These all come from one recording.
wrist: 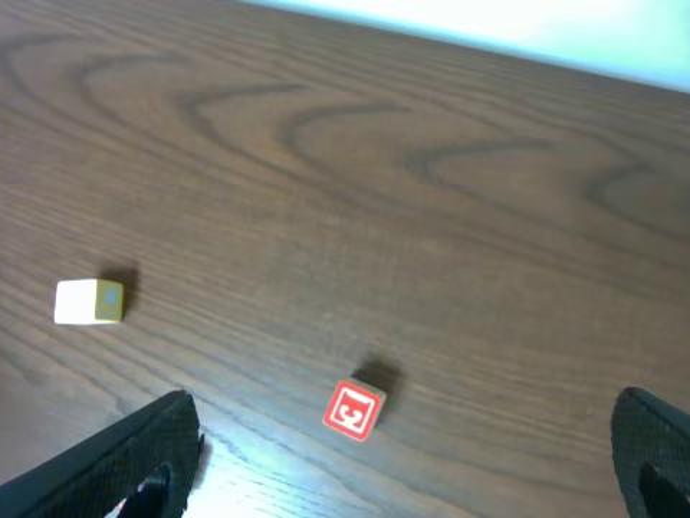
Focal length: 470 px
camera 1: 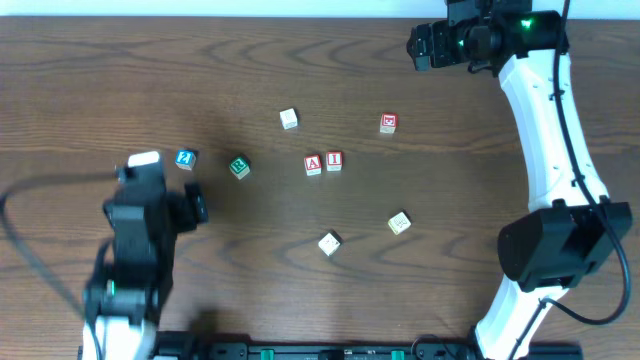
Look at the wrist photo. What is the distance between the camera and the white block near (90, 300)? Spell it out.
Thirty-three centimetres

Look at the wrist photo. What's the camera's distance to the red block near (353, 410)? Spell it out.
Thirty centimetres

